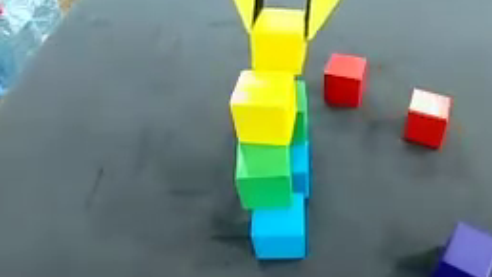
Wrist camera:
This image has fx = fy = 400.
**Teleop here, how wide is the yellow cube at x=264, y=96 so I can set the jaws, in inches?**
roughly 1.3 in

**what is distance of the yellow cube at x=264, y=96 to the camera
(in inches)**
It's about 8.2 in away.

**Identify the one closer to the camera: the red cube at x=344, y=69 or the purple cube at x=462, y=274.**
The purple cube, I think.

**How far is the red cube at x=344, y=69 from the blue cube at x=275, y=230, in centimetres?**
About 15.6 cm, straight-line.

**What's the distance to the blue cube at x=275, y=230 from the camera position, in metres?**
Roughly 0.228 m.

